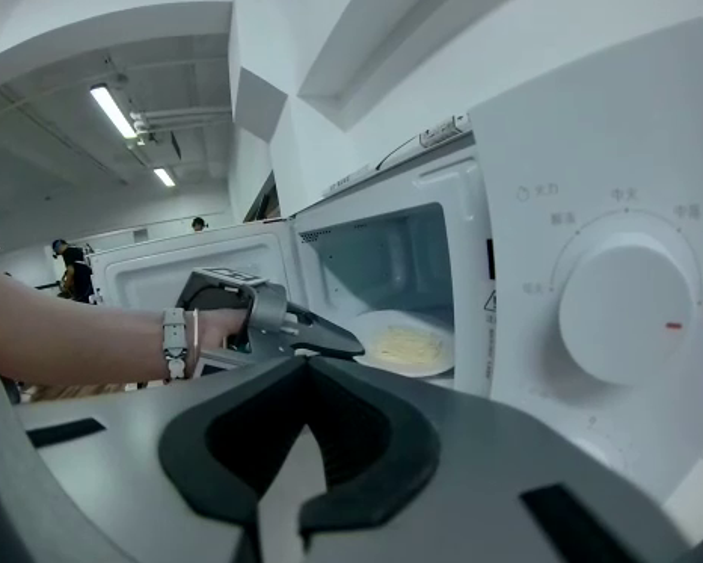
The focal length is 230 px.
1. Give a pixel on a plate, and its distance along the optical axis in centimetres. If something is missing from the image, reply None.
(406, 347), 28.3 centimetres
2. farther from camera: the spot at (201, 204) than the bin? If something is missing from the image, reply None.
None
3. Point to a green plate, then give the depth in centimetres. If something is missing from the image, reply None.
None
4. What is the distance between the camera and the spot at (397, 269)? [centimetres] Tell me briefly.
Along the camera's viewing axis, the spot at (397, 269) is 53.4 centimetres out.
